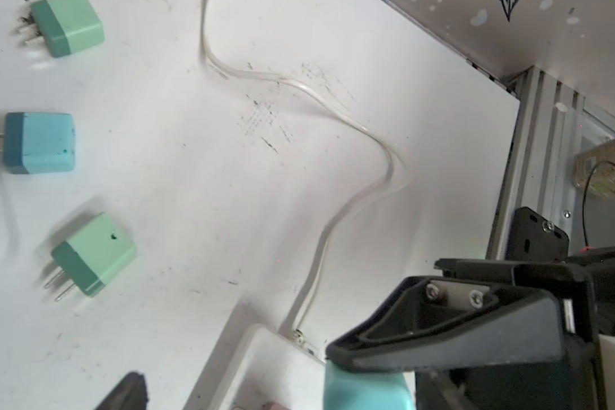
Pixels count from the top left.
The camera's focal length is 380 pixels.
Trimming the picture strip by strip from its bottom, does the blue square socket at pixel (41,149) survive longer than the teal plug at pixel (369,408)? yes
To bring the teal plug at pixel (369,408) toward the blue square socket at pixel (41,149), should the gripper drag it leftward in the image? yes
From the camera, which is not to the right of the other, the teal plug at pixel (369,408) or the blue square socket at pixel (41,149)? the blue square socket
